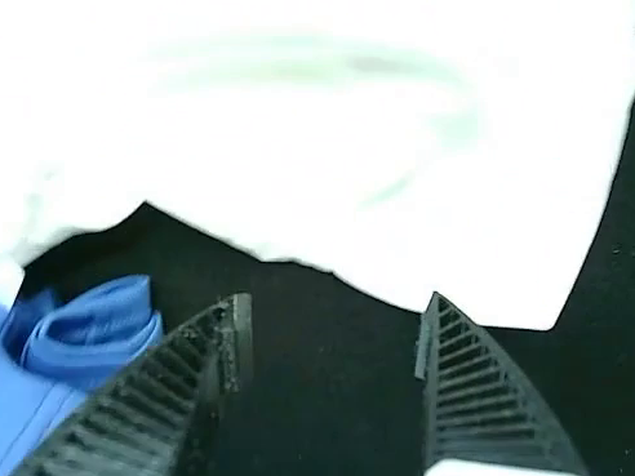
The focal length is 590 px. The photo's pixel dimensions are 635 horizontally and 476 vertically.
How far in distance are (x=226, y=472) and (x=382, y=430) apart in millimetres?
75

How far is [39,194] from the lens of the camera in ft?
0.784

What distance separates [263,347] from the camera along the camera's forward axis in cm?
26.0

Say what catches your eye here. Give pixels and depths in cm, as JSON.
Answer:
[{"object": "white shirt", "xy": [314, 101], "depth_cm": 23.8}]

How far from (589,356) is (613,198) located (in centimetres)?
7.0

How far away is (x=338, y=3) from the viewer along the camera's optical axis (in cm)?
22.2

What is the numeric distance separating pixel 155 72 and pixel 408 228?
12.1 cm

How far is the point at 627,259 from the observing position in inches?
9.94

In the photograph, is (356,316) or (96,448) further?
(356,316)

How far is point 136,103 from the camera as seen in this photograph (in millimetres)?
237

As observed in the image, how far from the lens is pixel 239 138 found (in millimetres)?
240

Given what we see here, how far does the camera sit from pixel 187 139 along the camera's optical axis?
9.43 inches

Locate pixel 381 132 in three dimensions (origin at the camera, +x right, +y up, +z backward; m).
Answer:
(0.026, 0.043, -0.239)

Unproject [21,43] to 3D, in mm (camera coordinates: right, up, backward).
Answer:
(-117, 77, -229)

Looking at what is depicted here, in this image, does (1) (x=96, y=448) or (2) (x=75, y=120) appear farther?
(2) (x=75, y=120)

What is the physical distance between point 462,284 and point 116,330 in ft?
0.488

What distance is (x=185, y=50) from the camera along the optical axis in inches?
8.97
